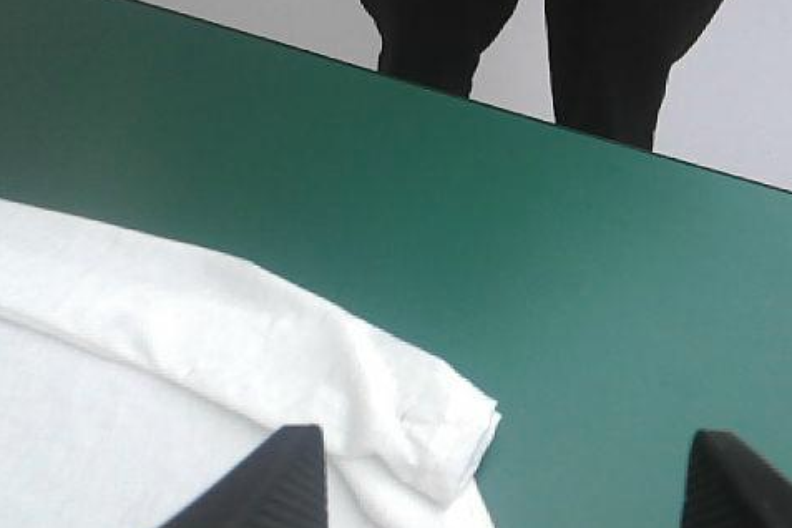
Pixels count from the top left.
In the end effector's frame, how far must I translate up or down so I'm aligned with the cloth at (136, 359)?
Down 4.1in.

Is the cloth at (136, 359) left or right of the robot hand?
Left.

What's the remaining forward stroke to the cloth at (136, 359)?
9.7in.

